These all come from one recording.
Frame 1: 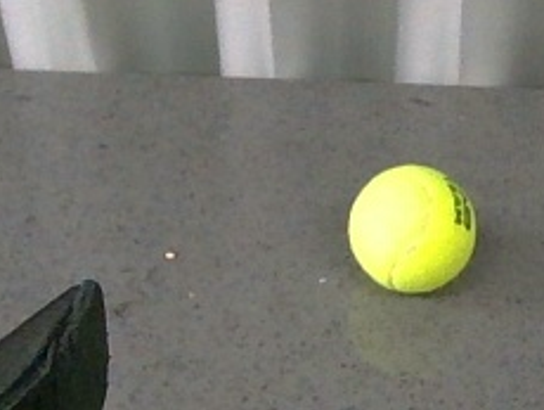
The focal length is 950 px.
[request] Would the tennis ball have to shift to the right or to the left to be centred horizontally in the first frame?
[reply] Left.
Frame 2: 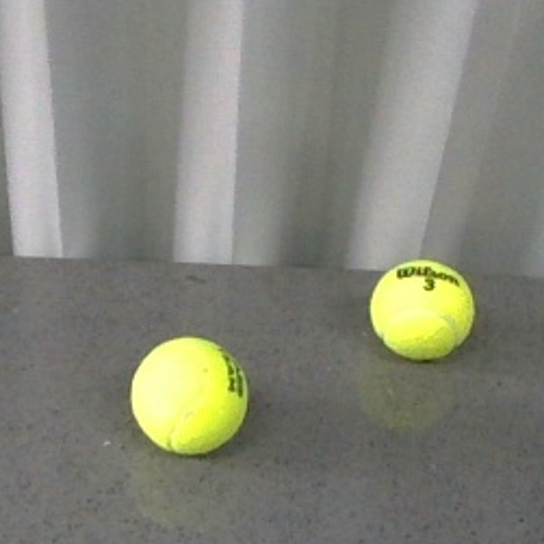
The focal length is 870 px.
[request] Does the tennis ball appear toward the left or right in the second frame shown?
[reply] Left.
